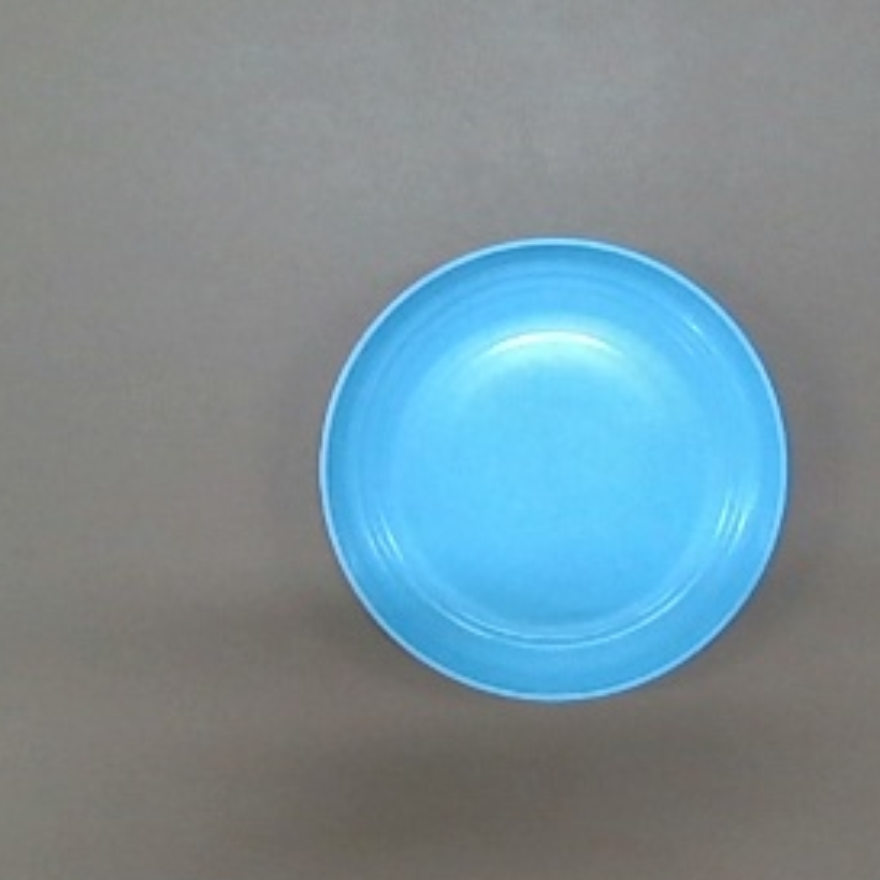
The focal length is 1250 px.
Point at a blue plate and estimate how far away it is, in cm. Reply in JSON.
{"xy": [556, 469], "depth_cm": 54.7}
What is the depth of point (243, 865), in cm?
58.2
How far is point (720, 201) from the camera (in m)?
0.533
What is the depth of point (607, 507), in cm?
54.9
